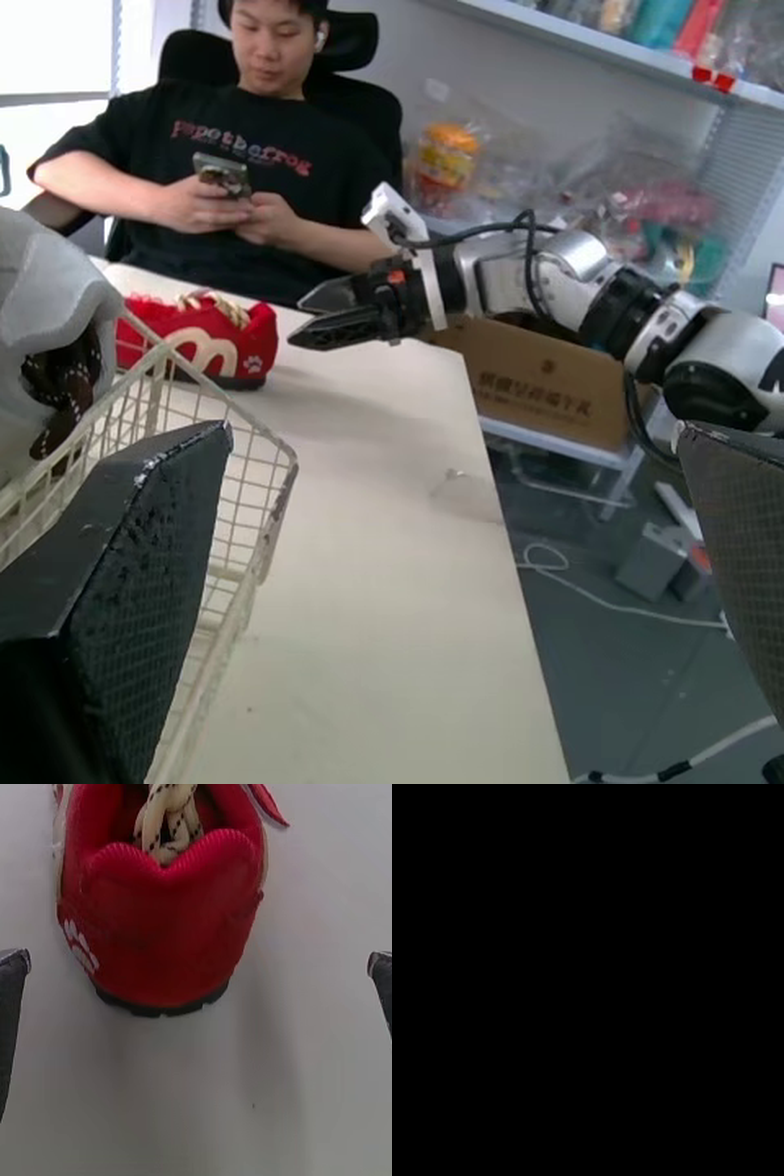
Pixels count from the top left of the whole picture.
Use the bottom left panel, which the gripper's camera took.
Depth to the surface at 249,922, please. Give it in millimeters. 135 millimeters.
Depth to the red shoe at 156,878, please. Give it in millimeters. 107 millimeters.
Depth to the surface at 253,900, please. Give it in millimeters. 129 millimeters.
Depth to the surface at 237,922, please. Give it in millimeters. 128 millimeters.
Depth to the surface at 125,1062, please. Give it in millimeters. 146 millimeters.
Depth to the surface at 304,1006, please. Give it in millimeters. 160 millimeters.
